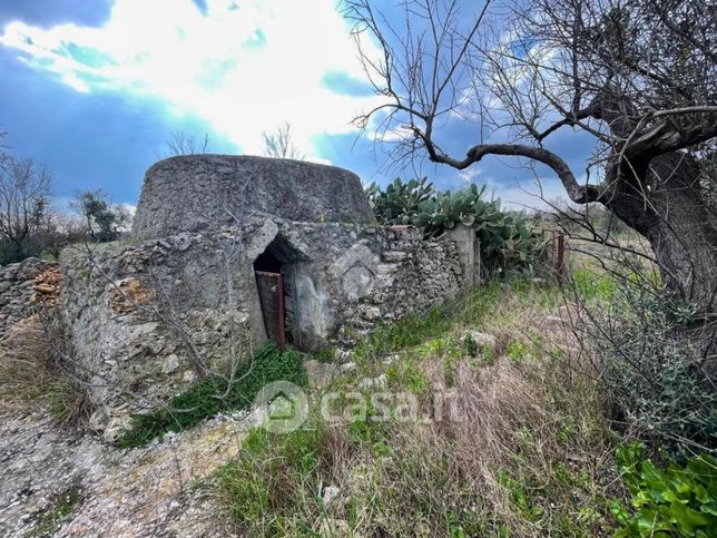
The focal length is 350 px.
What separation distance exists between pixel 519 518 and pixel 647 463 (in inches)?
27.6

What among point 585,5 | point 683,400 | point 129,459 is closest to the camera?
point 683,400

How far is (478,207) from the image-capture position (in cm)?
645

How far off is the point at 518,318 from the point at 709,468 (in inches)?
104

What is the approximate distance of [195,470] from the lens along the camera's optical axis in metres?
2.82

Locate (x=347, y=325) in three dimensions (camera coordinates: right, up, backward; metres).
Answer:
(-0.15, -0.79, -4.88)

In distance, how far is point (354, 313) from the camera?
16.3 feet

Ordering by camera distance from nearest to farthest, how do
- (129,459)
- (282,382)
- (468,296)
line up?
(129,459)
(282,382)
(468,296)

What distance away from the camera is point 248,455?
2.48 metres

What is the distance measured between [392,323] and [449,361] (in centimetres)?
169

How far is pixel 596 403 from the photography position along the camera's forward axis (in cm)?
233

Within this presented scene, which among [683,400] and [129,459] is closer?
[683,400]

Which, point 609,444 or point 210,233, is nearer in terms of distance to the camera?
point 609,444

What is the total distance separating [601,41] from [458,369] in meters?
2.74

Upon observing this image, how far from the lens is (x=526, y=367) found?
2967mm

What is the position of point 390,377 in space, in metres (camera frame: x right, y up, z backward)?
(0.30, -1.03, -3.34)

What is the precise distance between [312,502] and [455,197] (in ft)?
17.7

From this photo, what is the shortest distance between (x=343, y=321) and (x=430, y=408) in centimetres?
227

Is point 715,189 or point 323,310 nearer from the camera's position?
point 715,189

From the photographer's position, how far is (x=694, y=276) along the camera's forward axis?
2.18 metres

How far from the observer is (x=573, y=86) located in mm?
2430

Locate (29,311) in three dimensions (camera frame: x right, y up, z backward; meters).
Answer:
(-5.95, -0.77, -6.32)

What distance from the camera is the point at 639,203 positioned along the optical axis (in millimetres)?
2510
